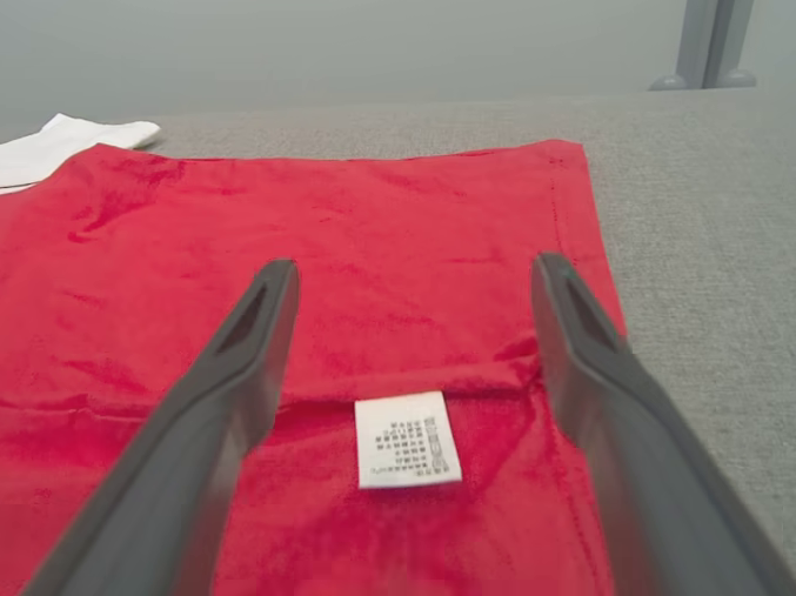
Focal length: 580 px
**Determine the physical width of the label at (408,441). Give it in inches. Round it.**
1 in

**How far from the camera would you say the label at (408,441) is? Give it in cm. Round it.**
16 cm

